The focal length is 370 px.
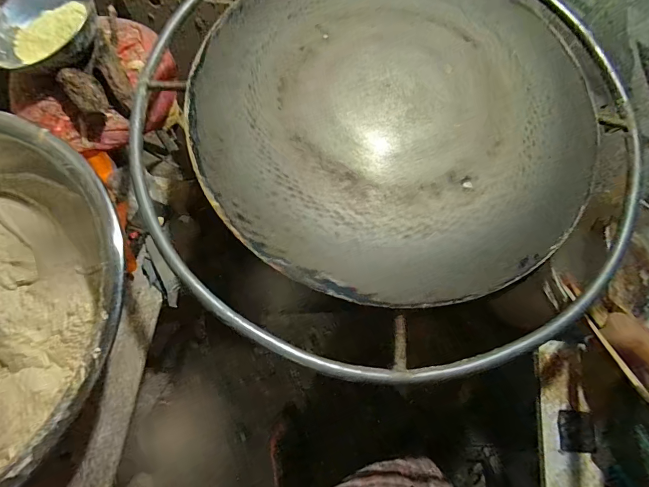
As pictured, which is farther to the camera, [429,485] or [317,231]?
[429,485]

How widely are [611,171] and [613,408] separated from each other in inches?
16.46

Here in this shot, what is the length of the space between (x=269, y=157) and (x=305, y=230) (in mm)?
125

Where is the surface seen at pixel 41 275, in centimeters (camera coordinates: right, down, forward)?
(-49.4, 5.3, 65.0)

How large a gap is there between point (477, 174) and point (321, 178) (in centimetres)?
23.4

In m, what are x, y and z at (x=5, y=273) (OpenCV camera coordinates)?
(-0.544, 0.048, 0.634)

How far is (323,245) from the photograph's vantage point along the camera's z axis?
512 mm

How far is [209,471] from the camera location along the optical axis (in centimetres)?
121.4

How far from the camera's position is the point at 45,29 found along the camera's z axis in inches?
27.76

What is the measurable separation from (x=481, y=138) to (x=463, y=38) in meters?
0.20

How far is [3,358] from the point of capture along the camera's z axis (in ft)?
1.91

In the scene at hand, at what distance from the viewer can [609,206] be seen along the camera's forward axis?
747 mm

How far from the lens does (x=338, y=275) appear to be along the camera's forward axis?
1.643ft

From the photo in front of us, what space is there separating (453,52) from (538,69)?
0.14 metres

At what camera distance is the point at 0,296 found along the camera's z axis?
0.62 m

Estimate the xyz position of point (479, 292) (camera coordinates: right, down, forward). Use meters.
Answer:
(0.209, 0.064, 0.506)

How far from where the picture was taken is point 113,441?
636 mm

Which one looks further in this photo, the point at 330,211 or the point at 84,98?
the point at 84,98

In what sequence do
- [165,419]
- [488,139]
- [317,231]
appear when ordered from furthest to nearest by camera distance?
[165,419]
[488,139]
[317,231]

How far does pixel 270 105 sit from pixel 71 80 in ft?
1.32

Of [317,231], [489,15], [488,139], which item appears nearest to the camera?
[317,231]

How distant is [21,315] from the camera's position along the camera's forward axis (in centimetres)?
62.3

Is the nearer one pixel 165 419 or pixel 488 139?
pixel 488 139
